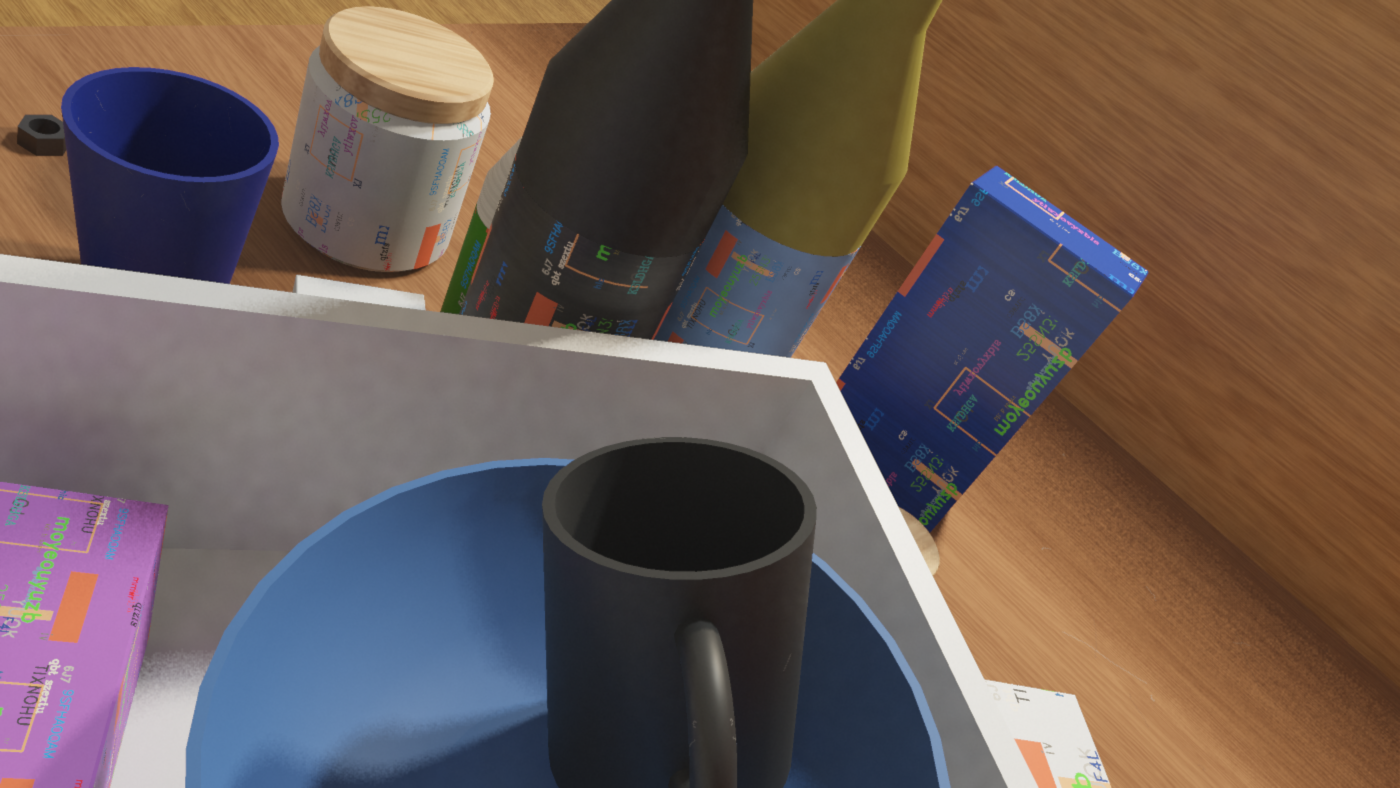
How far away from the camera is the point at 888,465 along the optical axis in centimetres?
56.6

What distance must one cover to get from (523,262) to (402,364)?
5.9 cm

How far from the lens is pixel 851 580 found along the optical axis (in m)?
0.376

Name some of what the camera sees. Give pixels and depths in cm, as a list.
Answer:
- nut (41,135): 49.4 cm
- cup (167,141): 44.6 cm

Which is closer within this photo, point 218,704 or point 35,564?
point 218,704

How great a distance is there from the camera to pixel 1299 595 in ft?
2.219

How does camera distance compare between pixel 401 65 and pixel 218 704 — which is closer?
pixel 218 704

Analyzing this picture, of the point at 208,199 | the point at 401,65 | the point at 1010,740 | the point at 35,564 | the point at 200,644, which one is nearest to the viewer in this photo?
the point at 35,564

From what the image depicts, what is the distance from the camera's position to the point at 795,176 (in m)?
0.397

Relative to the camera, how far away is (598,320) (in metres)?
0.384

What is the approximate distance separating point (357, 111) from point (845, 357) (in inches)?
12.84

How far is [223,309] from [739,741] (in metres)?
0.194

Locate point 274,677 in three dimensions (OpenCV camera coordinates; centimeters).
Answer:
(-10.7, 7.1, 26.5)

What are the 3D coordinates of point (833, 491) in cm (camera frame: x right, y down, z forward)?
(5.0, 3.6, 39.1)

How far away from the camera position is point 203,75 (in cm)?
59.7

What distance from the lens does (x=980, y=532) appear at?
59.0 centimetres

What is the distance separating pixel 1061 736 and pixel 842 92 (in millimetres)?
249

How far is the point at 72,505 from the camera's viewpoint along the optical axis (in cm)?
29.7
